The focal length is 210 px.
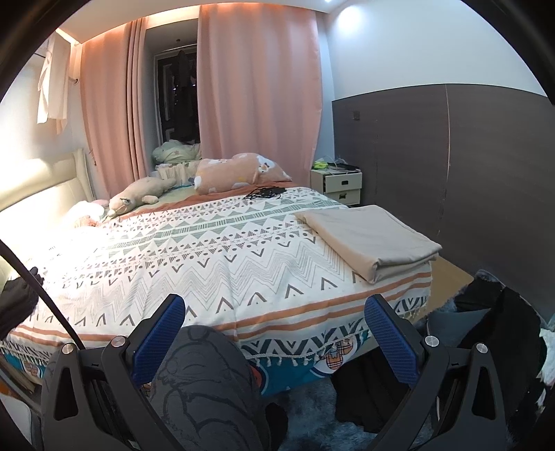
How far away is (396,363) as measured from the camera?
0.082 meters

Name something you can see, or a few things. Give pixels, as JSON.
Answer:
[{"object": "wide bed", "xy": [215, 243]}, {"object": "small white nightstand", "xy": [336, 187]}, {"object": "grey-panelled wall", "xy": [468, 156]}]
